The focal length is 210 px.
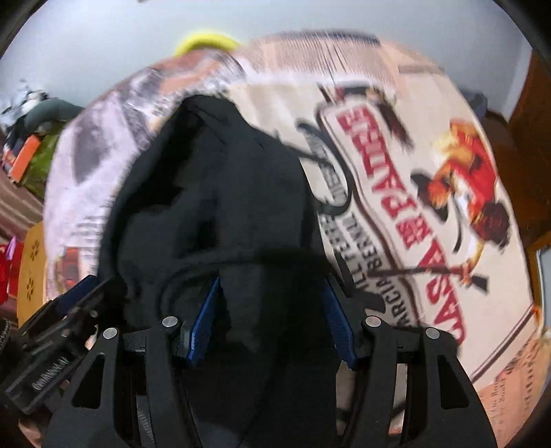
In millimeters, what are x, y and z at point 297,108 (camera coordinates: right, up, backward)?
(32, 135, -212)

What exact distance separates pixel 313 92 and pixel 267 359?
263 millimetres

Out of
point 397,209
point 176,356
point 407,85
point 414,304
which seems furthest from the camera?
point 407,85

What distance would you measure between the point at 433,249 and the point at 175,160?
237 millimetres

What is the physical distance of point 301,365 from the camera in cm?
10.6

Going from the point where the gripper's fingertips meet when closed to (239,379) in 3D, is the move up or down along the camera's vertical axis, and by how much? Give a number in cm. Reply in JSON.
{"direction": "down", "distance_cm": 4.9}

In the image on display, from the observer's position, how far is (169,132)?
0.17 metres

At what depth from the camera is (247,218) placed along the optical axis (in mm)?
127

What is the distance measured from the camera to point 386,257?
14.0 centimetres

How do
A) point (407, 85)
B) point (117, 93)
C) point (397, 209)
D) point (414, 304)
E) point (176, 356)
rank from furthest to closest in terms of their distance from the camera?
point (117, 93), point (407, 85), point (397, 209), point (414, 304), point (176, 356)

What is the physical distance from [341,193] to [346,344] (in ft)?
0.44

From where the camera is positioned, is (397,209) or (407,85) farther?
(407,85)

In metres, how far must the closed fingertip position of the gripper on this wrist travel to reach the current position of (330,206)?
0.08

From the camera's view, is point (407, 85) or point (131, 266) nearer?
point (131, 266)

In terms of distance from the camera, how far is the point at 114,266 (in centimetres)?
13.3

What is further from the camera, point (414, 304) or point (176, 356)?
point (414, 304)

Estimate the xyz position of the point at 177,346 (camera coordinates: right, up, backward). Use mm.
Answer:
(-35, -45, -66)

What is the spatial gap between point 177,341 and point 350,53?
36.3cm

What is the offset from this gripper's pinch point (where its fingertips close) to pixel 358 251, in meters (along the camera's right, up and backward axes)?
(0.064, 0.019, -0.016)

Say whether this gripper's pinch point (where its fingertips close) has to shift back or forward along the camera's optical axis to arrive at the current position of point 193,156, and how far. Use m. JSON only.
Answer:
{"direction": "forward", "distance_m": 0.036}

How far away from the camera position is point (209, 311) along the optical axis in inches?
3.59

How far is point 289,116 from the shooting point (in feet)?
0.69

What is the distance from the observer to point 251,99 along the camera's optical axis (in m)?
0.22

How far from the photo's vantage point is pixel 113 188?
9.23 inches

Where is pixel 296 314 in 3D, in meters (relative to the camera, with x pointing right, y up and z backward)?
(0.015, -0.049, -0.112)

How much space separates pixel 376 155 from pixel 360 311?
0.551 feet
